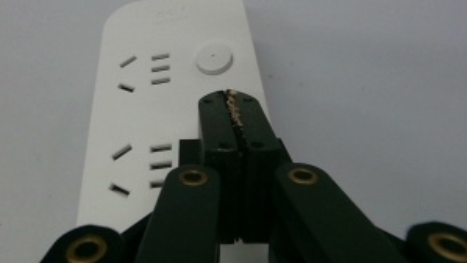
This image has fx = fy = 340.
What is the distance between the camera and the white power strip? 12.8 centimeters
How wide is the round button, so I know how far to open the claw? 1.4 centimeters
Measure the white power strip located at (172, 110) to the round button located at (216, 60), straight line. 2.6 centimeters
